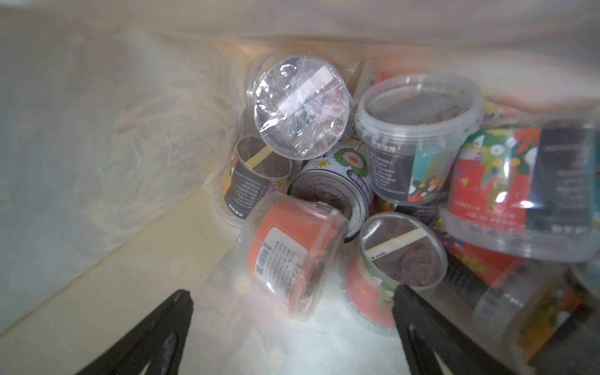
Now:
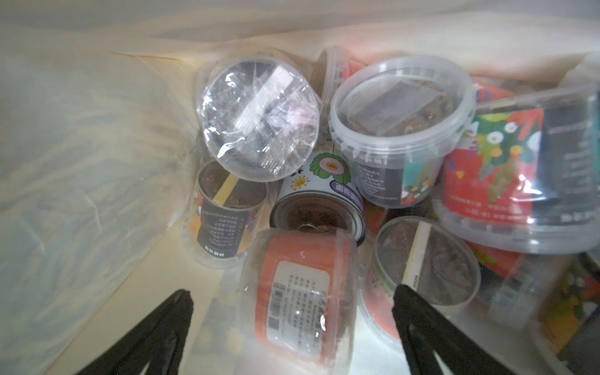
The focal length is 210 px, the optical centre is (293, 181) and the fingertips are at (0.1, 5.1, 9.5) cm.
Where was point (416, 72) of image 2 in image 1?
[437, 87]
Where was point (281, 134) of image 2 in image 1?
[314, 122]
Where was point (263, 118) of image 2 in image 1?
[302, 106]
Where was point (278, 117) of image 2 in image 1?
[315, 108]
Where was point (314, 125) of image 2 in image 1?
[343, 120]
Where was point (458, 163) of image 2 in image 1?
[464, 172]
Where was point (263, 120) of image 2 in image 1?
[302, 108]
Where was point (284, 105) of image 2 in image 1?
[322, 99]
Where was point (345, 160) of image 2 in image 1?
[366, 157]
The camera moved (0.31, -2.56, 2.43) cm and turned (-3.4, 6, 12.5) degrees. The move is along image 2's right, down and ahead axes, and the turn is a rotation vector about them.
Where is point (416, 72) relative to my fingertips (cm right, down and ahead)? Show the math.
In image 1: (437, 87)
Lens distortion: small, but non-square pixels can throw off triangulation
Depth ~ 12.0 cm
Right of the camera ~ 7.1 cm
Down from the camera ~ -5.8 cm
From the fingertips = (right, down, depth) - fingertips = (7.1, -5.8, 12.0) - (0.1, 5.1, 9.5) = (7.0, -10.9, 2.5) cm
Would closing now pinch that exact spot? no
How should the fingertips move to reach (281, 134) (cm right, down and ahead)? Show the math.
In image 1: (314, 122)
Lens distortion: small
Corrected for the turn = (314, 122) rotated by (3.4, -6, -12.5) degrees = (277, 108)
Parallax in y = 108 - 134 = -26 px
Pixels from centre = 108 - 181 = -73 px
Depth = (focal length * move down - pixels from centre * move ahead) / parallax = (210 * (-2.56) - (-73) * 2.43) / (-26) = (-537.6 - (-177.39)) / (-26) = -360.21 / (-26) = 13.9 cm
Right of the camera ~ -0.8 cm
Down from the camera ~ -2.9 cm
From the fingertips = (right, down, depth) - fingertips = (-0.8, -2.9, 13.9) - (0.1, 5.1, 9.5) = (-0.9, -8.0, 4.4) cm
Would closing now pinch that exact spot? no
